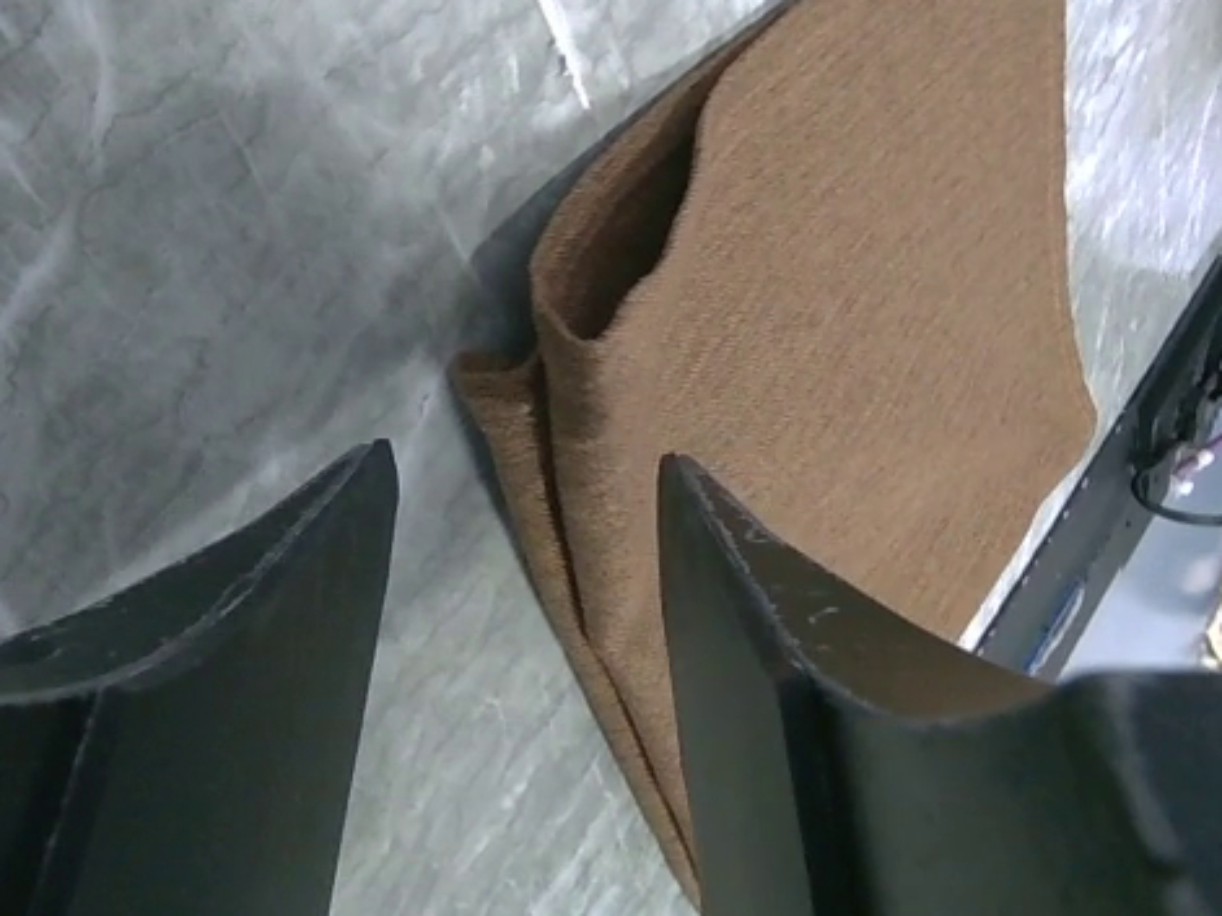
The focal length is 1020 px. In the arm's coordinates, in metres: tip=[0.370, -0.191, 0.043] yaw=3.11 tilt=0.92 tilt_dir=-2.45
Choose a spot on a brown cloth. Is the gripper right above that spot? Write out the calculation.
Brown cloth: at (800, 286)
Spot straight below the gripper: (392, 411)
Offset right in the image ≈ 0.113 m
Offset up in the image ≈ 0.003 m
Image right, in the arm's axes = (cos(yaw), sin(yaw)) = (cos(3.11), sin(3.11)) = (-1.000, 0.032)
Image up, in the arm's axes = (-sin(yaw), cos(yaw)) = (-0.032, -1.000)
Move = offset right × image right + offset up × image up = 0.113 × (-1.000, 0.032) + 0.003 × (-0.032, -1.000) = (-0.113, 0.001) m
Goal = tip + move = (0.370, -0.191) + (-0.113, 0.001) = (0.257, -0.190) m
Length of the move = √((-0.113)² + 0.001²) = 0.113 m
Lined up (within 0.02 m)? 0.113 ≥ 0.02, so no
